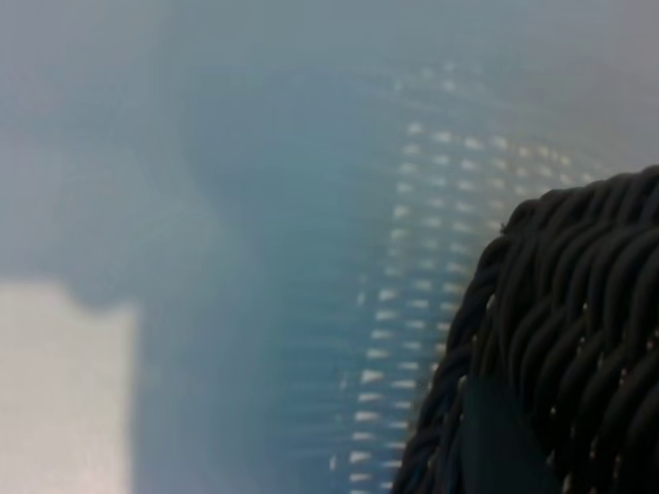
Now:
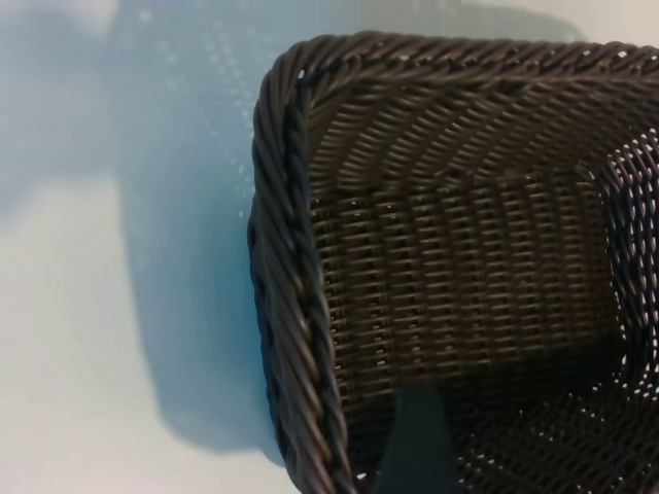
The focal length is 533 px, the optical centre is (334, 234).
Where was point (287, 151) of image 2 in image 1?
moved
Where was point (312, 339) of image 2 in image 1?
moved
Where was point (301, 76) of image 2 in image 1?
moved
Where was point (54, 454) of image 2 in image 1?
out of view
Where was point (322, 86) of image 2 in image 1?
moved
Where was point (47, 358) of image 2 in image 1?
out of view
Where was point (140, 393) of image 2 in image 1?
out of view
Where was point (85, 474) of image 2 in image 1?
out of view
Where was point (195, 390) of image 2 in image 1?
out of view
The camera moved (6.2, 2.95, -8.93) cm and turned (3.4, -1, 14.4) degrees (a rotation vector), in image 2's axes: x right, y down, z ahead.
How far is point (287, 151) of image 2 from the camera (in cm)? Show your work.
In image 1: it moved, so can't triangulate
Estimated depth ≈ 12.7 cm
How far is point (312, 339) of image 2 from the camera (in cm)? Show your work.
In image 1: it moved, so can't triangulate
Estimated depth ≈ 12.2 cm
